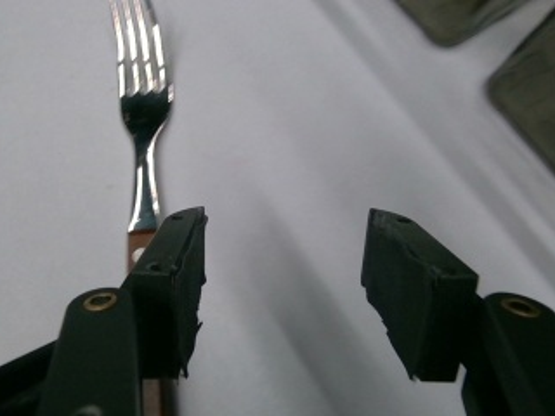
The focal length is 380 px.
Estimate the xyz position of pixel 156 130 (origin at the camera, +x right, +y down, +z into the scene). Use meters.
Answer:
(-0.053, -0.034, 0.162)

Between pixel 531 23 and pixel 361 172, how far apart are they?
0.10 m

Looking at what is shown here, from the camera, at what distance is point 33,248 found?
149 mm

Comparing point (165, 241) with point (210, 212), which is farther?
point (210, 212)

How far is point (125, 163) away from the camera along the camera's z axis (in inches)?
6.23

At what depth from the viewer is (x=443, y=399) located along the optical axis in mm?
129

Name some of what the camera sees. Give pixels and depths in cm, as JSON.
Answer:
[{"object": "fork", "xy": [143, 111], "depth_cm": 16.4}]

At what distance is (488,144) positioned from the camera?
0.16 meters

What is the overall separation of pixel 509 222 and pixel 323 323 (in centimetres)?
8.3

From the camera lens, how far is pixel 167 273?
0.07m

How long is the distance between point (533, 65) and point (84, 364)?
17.4 centimetres

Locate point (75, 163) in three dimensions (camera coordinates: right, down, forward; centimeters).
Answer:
(-8.9, -1.9, 15.8)

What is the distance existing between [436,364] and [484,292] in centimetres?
8.6

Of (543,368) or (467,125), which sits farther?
(467,125)

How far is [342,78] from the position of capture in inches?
6.66

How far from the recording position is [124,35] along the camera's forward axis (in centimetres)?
17.6

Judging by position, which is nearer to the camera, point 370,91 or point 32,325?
point 32,325

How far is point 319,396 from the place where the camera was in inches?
5.36
